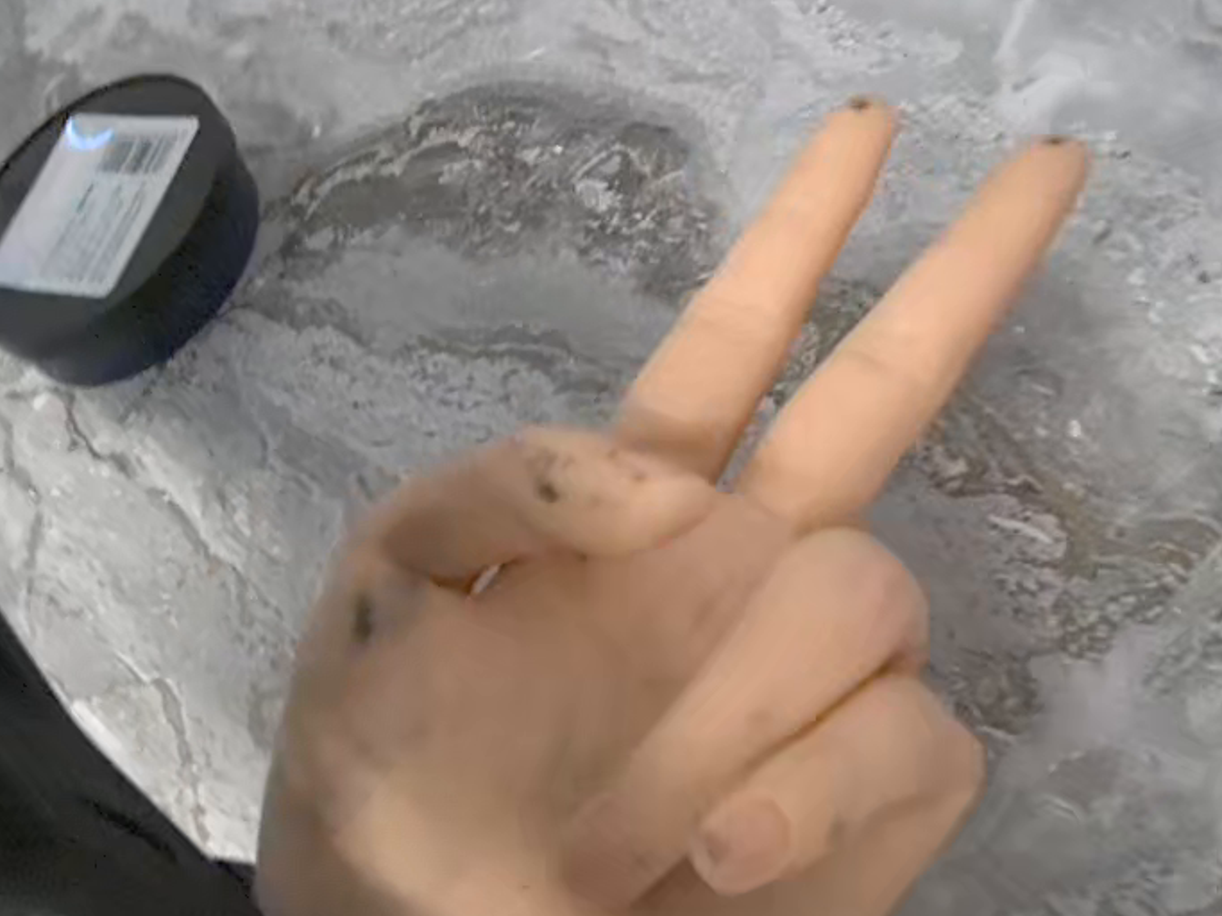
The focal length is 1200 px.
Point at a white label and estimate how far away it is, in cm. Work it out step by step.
Location: (104, 178)
Edge pixels: (39, 293), (140, 116)
Size in pixels = √((140 - 39)² + (293 - 116)²) = 204 px
True size ≈ 5.3 cm
Distance = focal length × true size / size in pixels = 1200 × 5.3 / 204 = 31.2 cm
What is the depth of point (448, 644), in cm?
16.5
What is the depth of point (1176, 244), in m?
0.22
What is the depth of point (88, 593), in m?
0.28
